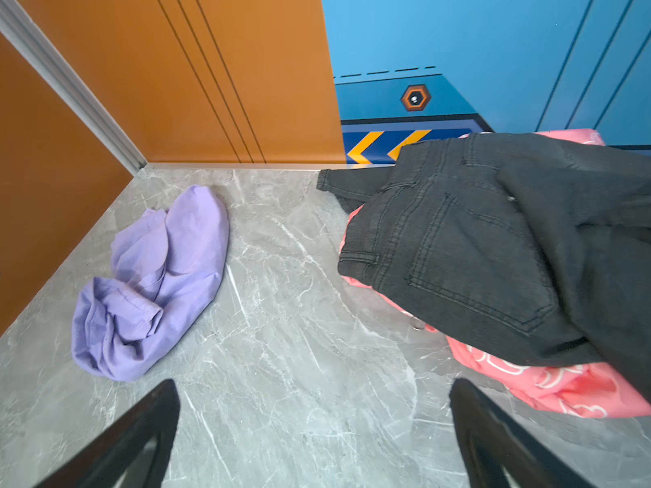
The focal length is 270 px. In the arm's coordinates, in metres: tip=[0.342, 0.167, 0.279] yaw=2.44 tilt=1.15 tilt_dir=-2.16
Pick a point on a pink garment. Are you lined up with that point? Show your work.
Pink garment: pixel (582, 390)
Spot straight below the gripper: (369, 443)
Gap right in the picture ≈ 0.197 m
Gap up in the picture ≈ 0.030 m
Picture right, in the arm's axes = (cos(yaw), sin(yaw)) = (cos(2.44), sin(2.44)) = (-0.764, 0.645)
Picture up, in the arm's axes = (-sin(yaw), cos(yaw)) = (-0.645, -0.764)
Move = gap right · picture right + gap up · picture up = 0.197 · (-0.764, 0.645) + 0.030 · (-0.645, -0.764) = (-0.170, 0.104) m
Target = tip + move = (0.342, 0.167) + (-0.170, 0.104) = (0.172, 0.271) m
Distance to move = √((-0.170)² + 0.104²) = 0.199 m
Lined up (within 0.02 m)? 0.199 ≥ 0.02, so no
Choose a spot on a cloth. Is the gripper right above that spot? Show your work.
Cloth: pixel (137, 310)
Spot straight below the gripper: (369, 443)
Gap right in the picture ≈ -0.314 m
Gap up in the picture ≈ 0.153 m
Picture right, in the arm's axes = (cos(yaw), sin(yaw)) = (cos(2.44), sin(2.44)) = (-0.764, 0.645)
Picture up, in the arm's axes = (-sin(yaw), cos(yaw)) = (-0.645, -0.764)
Move = gap right · picture right + gap up · picture up = -0.314 · (-0.764, 0.645) + 0.153 · (-0.645, -0.764) = (0.141, -0.319) m
Target = tip + move = (0.342, 0.167) + (0.141, -0.319) = (0.483, -0.152) m
Distance to move = √(0.141² + (-0.319)²) = 0.349 m
Lined up (within 0.02 m)? 0.349 ≥ 0.02, so no
